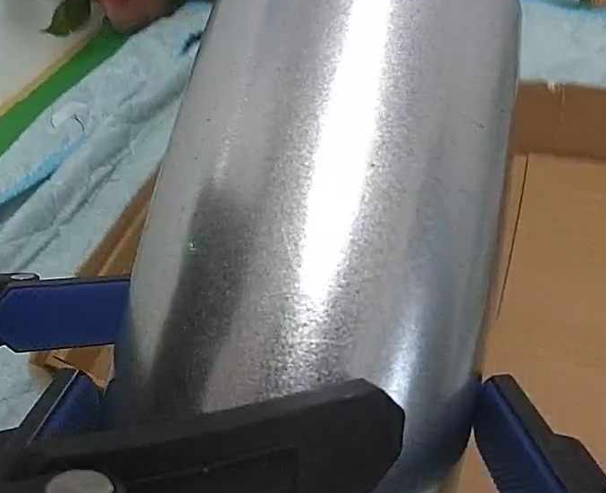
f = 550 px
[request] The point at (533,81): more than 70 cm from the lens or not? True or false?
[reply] false
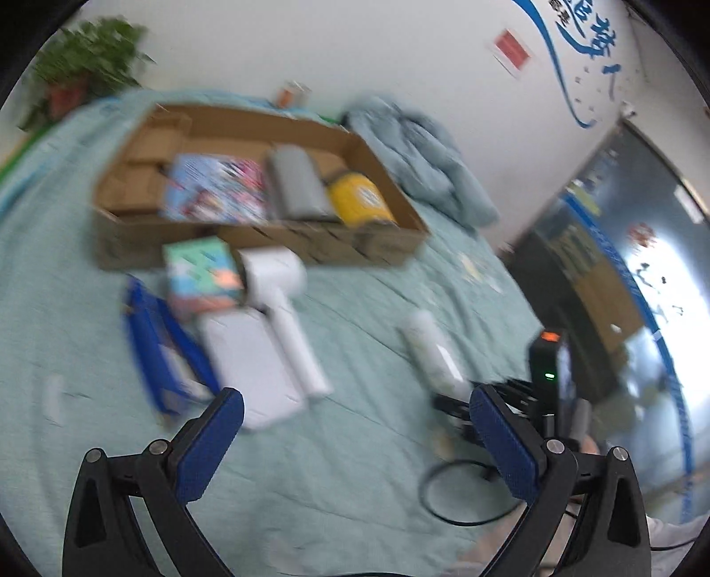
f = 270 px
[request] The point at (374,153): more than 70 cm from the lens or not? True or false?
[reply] false
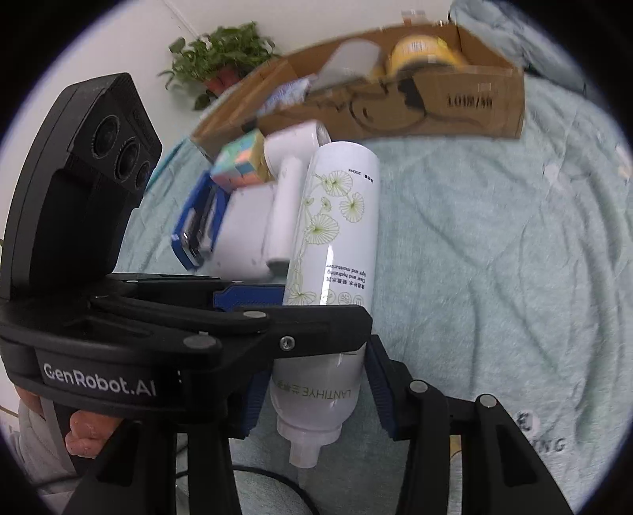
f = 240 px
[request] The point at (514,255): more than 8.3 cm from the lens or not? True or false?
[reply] true
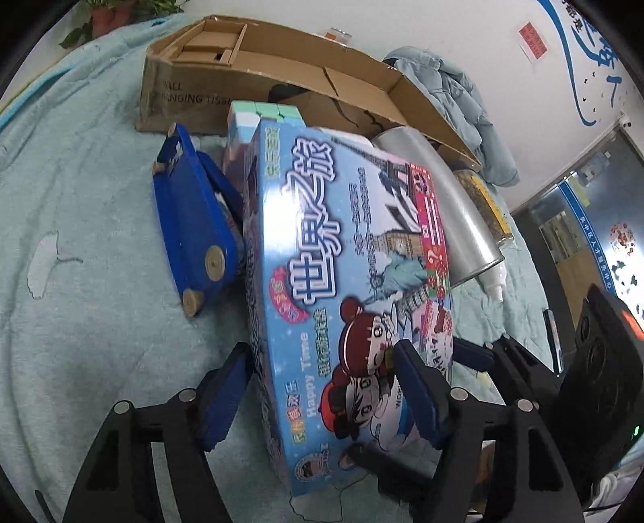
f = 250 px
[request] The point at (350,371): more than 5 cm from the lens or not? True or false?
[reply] true
